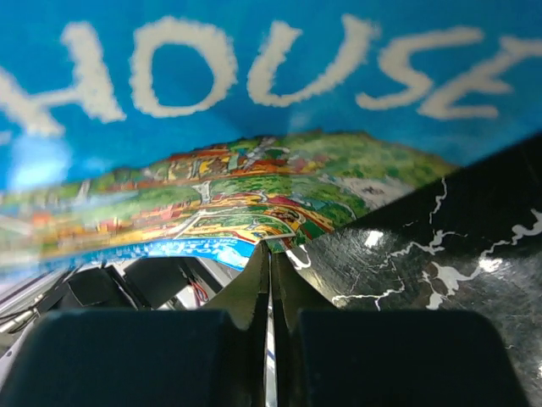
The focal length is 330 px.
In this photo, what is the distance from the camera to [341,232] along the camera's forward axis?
13.1 centimetres

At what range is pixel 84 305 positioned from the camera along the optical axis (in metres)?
0.330

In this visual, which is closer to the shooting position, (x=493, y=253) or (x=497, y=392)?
(x=497, y=392)

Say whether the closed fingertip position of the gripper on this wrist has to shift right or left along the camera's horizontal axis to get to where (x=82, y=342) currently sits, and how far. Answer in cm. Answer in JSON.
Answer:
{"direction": "left", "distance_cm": 1.7}

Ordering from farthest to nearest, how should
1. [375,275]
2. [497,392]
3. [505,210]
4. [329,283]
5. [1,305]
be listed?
[1,305], [329,283], [375,275], [505,210], [497,392]

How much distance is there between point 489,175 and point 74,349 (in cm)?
8.2

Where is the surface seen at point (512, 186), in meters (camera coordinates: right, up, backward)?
(0.052, 0.005, -0.071)

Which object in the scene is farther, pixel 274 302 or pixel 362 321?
pixel 274 302

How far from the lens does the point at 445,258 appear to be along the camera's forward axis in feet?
0.320

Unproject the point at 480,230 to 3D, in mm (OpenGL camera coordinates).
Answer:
(52, -6, -83)

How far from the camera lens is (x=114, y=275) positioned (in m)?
0.375

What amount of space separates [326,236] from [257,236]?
2.9 centimetres

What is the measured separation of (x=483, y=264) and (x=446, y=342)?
7.0 centimetres

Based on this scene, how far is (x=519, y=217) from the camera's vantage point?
74 millimetres

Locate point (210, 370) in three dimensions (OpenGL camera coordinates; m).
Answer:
(-0.006, -0.016, -0.032)

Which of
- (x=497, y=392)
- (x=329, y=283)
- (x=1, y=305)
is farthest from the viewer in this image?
(x=1, y=305)

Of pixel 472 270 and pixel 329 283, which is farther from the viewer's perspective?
pixel 329 283

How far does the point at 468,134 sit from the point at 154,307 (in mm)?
367

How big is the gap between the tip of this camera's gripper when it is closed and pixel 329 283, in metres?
0.038

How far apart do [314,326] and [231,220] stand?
0.093m

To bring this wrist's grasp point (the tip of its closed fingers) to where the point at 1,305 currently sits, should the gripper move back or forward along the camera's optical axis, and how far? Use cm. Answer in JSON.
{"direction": "forward", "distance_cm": 47.0}

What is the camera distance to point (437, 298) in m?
0.111

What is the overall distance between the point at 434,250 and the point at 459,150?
0.035m

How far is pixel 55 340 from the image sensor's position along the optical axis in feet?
0.105

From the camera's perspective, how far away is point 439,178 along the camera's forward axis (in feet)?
0.275

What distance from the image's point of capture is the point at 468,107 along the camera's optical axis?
0.223ft

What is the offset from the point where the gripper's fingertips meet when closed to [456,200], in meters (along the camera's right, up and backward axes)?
(0.048, 0.021, 0.066)
